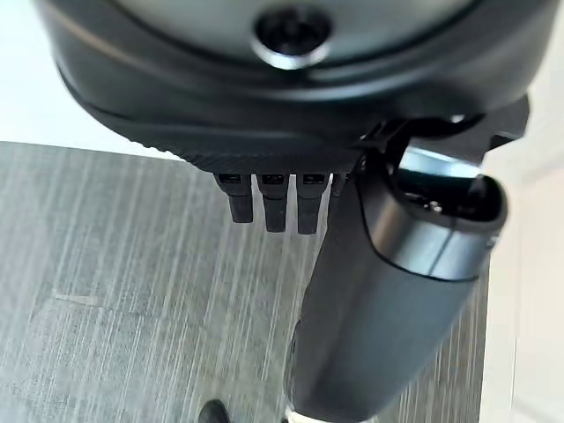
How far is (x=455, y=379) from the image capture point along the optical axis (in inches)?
23.66

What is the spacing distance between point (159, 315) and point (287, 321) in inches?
12.02

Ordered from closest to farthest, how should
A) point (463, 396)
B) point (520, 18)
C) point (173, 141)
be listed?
point (520, 18) < point (173, 141) < point (463, 396)

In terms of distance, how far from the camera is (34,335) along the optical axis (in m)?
0.638

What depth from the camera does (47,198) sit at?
688 millimetres

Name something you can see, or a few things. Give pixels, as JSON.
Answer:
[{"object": "grey wood-grain floor", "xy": [132, 290]}]

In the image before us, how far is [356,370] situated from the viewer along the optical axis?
0.067 meters

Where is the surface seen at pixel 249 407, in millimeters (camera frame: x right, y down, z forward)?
(-101, 410, 598)

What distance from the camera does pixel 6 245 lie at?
26.62 inches

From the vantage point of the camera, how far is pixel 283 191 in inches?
5.64

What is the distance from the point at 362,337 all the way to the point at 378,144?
0.147 feet

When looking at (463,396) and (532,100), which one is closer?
(532,100)

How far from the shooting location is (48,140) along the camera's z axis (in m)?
0.711

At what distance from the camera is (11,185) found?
70.1cm

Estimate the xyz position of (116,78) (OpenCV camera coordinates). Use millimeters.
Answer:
(-34, -28, 51)

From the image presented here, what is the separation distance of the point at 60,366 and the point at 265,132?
2.834 feet

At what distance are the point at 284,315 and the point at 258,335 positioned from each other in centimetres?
7.4
